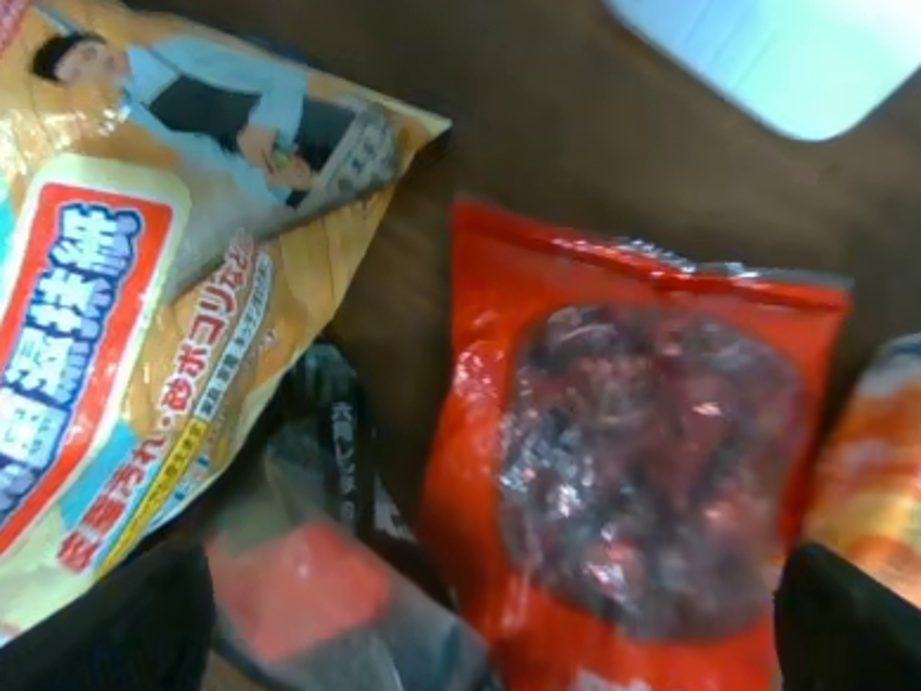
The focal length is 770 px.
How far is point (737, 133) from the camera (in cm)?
23.9
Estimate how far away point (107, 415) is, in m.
0.167
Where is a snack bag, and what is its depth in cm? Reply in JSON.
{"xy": [609, 524], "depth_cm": 17.8}
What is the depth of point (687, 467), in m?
0.184
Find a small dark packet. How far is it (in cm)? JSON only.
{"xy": [398, 680], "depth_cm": 15.0}
